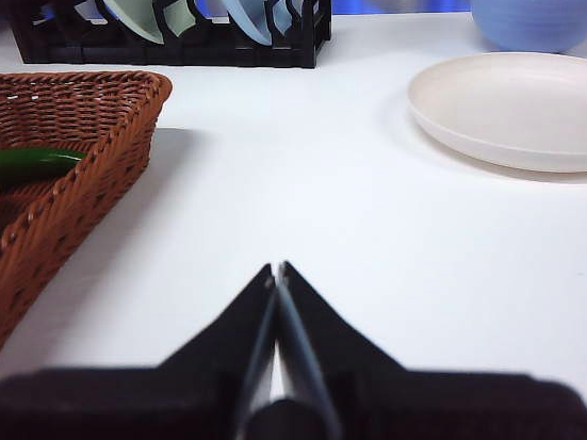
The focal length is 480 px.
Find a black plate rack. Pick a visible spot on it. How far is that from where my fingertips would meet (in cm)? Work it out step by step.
Where the fingertips would meet: at (281, 298), depth ~ 12.3 cm
Black plate rack: at (52, 34), depth ~ 63.4 cm
Ahead = object depth - fingertip depth = 63.4 - 12.3 = 51.1 cm
Right of the fingertips ~ -29.7 cm
Down from the fingertips ~ -22.5 cm
Straight-line distance = sqrt(ahead**2 + right**2 + down**2) = sqrt(51.1**2 + (-29.7)**2 + (-22.5)**2) = 63.2 cm
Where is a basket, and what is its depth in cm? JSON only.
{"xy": [97, 114], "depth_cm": 39.8}
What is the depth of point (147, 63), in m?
0.60
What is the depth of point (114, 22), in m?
0.67
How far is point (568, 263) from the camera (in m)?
0.27
